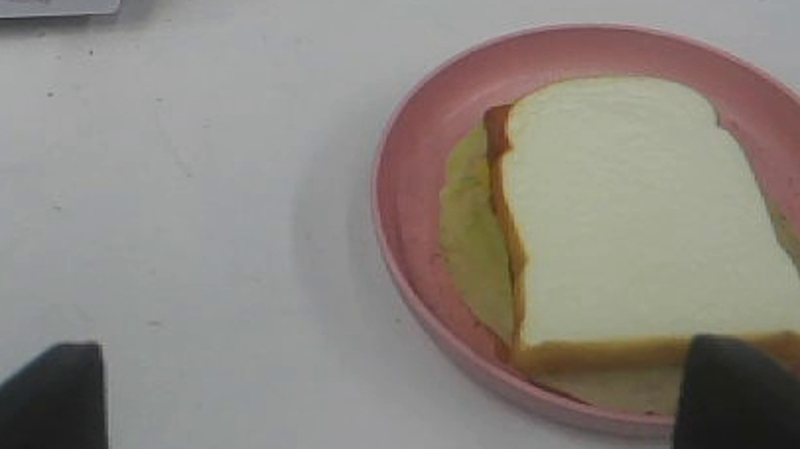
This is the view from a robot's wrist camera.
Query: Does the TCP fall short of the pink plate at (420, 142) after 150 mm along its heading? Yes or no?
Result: yes
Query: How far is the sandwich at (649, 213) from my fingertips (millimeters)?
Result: 280
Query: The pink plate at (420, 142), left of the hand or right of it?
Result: right
